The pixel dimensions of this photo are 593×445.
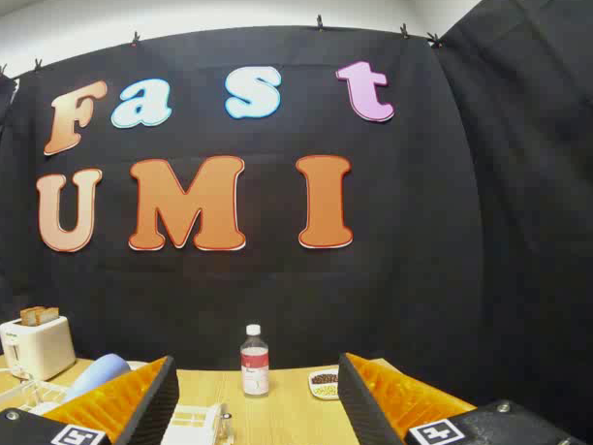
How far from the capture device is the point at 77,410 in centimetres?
6.8

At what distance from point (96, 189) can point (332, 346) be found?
89.1 cm

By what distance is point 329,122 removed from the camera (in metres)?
0.92

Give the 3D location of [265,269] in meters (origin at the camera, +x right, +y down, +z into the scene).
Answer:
(-0.081, 0.144, 0.843)

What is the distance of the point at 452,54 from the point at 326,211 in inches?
33.41

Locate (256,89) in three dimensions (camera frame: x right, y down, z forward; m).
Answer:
(-0.115, -0.483, 0.918)

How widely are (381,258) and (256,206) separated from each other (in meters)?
0.39

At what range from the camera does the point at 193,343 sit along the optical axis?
2.613ft

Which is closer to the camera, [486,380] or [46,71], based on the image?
[486,380]

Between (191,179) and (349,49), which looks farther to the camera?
(349,49)

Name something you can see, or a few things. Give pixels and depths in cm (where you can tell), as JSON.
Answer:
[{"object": "light blue plate", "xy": [96, 375]}, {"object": "white toaster", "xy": [37, 345], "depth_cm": 46.9}, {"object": "clear bottle", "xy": [255, 363]}, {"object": "wooden table", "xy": [295, 422], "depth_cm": 46.8}]

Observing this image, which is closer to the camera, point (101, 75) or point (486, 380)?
point (486, 380)

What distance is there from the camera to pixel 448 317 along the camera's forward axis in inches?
32.18

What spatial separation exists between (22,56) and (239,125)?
1306mm

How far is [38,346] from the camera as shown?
1.546 feet

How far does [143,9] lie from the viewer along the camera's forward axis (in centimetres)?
98.4

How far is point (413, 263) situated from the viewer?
878 mm

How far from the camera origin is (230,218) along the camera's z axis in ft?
2.79
